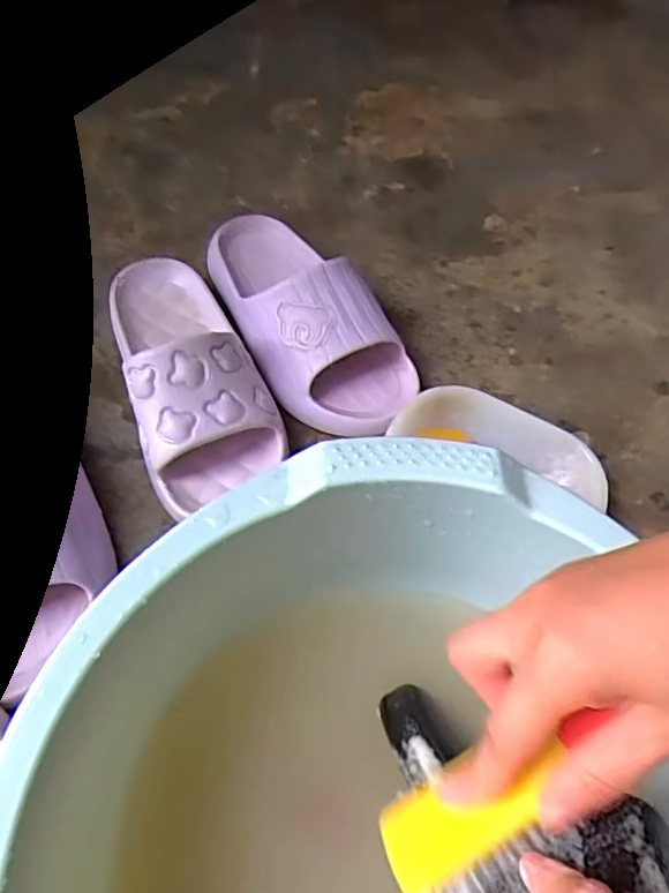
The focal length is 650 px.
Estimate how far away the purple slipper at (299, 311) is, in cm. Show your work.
Edge pixels: (245, 214), (378, 435)
Actual span parallel to the image plane ≈ 21.6 cm
Span in pixels = sqrt((378 - 245)^2 + (435 - 214)^2) = 258 px
Distance = focal length * actual span / span in pixels = 650 * 21.6 / 258 = 54.4 cm
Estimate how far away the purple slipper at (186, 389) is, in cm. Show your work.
Edge pixels: (125, 266), (235, 486)
Actual span parallel to the image plane ≈ 19.2 cm
Span in pixels = sqrt((235 - 125)^2 + (486 - 266)^2) = 246 px
Distance = focal length * actual span / span in pixels = 650 * 19.2 / 246 = 50.7 cm
